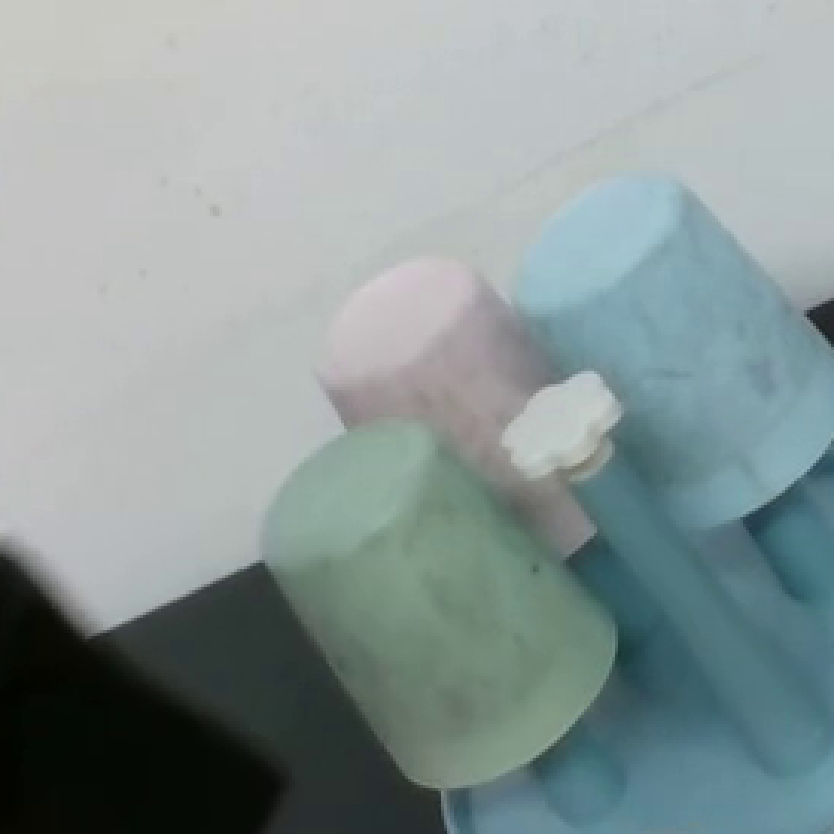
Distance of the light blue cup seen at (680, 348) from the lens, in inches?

approx. 16.7 inches

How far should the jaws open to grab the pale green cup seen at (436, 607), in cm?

approx. 5.4 centimetres

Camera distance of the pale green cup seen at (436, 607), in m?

approx. 0.399 metres

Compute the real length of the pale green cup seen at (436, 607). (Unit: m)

approx. 0.086 metres

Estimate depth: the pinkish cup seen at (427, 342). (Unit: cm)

approx. 43.2 centimetres

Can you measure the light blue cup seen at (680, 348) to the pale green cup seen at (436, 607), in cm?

approx. 8.6 centimetres

